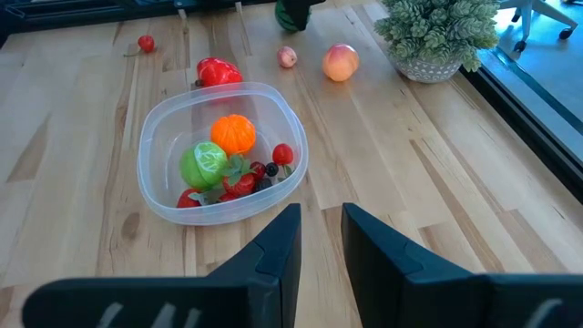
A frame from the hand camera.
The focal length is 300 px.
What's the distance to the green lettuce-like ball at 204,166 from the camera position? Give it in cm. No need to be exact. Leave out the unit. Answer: 29
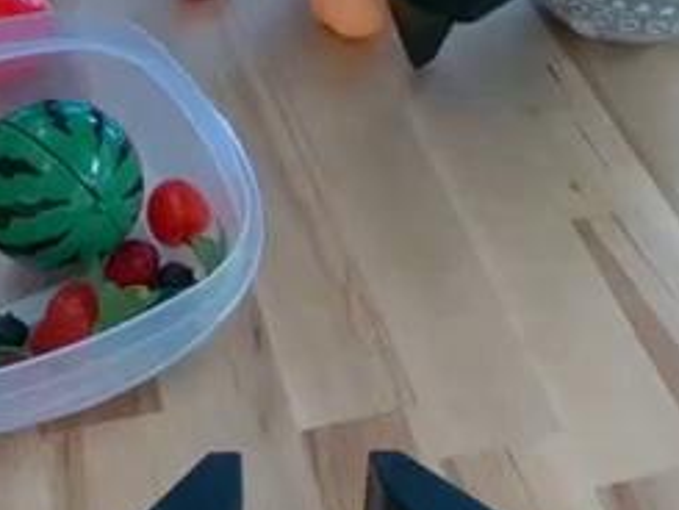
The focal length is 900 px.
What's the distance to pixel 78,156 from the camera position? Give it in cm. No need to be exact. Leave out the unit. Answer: 30
